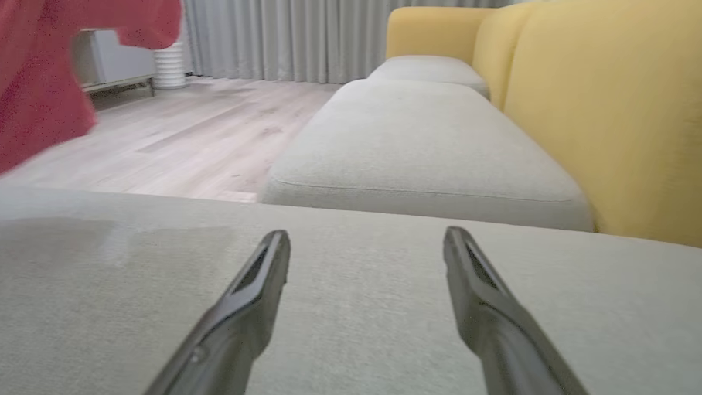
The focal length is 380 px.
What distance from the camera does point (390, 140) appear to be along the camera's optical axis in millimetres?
726

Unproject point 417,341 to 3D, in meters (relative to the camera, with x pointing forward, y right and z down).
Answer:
(0.244, 0.043, 0.094)

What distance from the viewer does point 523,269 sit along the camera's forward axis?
328 millimetres

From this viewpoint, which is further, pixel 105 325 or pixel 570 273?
pixel 570 273

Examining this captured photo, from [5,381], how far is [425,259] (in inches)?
11.65

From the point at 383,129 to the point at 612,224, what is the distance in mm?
439

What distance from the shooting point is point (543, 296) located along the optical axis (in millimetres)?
292

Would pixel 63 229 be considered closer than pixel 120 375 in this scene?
No

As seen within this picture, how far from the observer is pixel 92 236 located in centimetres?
36.1

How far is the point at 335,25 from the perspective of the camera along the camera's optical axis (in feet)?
11.59

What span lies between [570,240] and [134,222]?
454 millimetres

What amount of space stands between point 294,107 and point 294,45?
1.27 meters

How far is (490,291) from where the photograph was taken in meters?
0.08

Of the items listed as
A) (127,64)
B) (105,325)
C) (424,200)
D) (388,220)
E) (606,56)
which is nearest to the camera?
(105,325)

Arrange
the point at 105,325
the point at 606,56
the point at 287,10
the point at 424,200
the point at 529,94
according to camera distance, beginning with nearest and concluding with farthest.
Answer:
the point at 105,325 < the point at 424,200 < the point at 606,56 < the point at 529,94 < the point at 287,10

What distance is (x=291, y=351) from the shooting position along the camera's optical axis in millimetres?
233

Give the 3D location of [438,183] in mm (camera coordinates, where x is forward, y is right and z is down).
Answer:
(602, 139, -22)

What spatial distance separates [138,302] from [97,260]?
82mm

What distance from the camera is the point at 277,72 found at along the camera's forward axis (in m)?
3.78

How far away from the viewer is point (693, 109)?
454 mm

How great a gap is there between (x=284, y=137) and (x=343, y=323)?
1856 millimetres

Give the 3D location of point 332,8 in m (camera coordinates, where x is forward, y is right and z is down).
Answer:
(3.484, -0.162, -1.699)

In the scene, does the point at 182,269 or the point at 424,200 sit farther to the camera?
the point at 424,200
